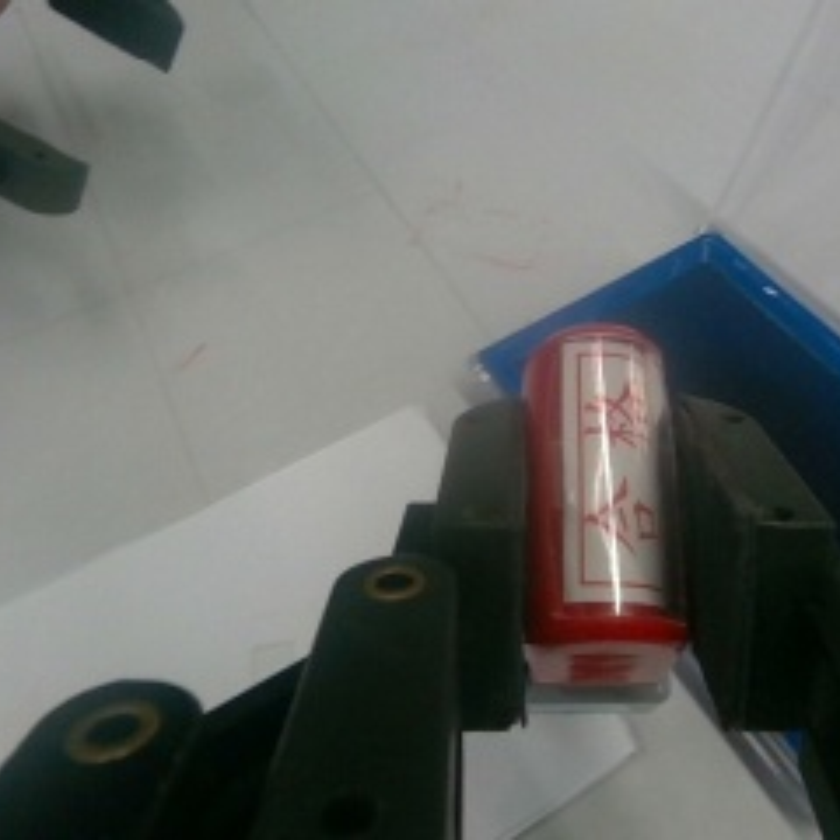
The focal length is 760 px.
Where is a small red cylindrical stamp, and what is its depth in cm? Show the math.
Position in the image: (596, 488)
Edge pixels: (602, 323), (608, 687)
Span in the image = sqrt((608 - 602)^2 + (687 - 323)^2) = 364 px
Physical span: about 4.7 cm
Depth = focal length * physical span / span in the image = 760 * 4.7 / 364 = 9.8 cm
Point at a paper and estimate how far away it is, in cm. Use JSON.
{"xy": [225, 579], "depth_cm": 18.8}
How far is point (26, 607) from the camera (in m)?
0.185
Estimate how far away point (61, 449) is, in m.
0.216
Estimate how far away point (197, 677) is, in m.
0.175
